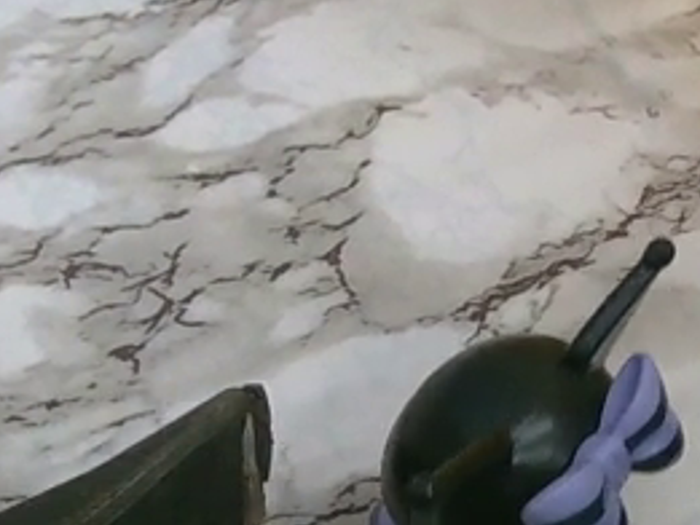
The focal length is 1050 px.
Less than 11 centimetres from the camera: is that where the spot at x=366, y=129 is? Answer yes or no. No.
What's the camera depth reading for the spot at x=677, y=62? Approximately 25.2 centimetres.
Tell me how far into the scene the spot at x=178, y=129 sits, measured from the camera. Approximately 21.6 centimetres.
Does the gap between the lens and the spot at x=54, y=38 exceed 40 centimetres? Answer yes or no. No.
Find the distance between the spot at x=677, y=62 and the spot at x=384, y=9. Approximately 7.3 centimetres.
